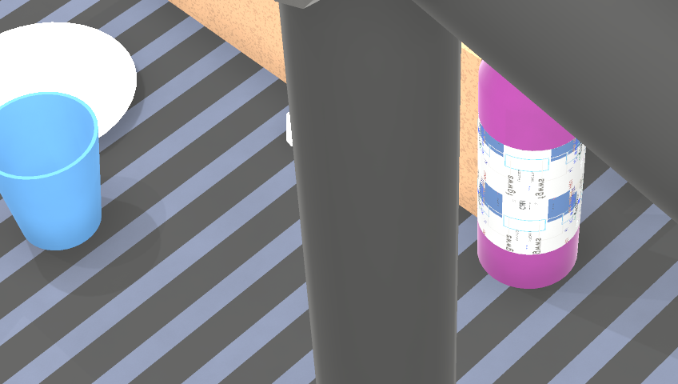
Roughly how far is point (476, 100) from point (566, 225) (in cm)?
11.1

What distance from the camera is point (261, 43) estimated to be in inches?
54.20

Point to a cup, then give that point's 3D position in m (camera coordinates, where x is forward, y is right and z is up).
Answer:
(45, 149), at (1.284, -0.230, 0.034)

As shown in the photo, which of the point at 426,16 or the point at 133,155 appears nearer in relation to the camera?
the point at 426,16

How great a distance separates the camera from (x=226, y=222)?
4.209ft

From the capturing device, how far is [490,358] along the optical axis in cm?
118.2

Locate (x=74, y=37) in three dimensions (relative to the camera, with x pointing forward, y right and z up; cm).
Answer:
(142.0, -22.9, 13.4)

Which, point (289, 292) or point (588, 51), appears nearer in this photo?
point (588, 51)

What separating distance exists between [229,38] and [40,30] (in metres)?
0.166

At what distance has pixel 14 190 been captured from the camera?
1.209 m

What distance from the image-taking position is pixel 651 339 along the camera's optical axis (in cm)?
118.4

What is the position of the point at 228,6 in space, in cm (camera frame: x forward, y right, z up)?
(138.2, -9.3, 15.7)

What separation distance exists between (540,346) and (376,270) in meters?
0.541

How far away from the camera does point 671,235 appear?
1.248m

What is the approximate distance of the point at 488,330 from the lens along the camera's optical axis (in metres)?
1.198

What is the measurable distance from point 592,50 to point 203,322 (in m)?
0.780

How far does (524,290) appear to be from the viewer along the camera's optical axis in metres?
1.221

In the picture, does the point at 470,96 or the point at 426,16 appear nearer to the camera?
the point at 426,16
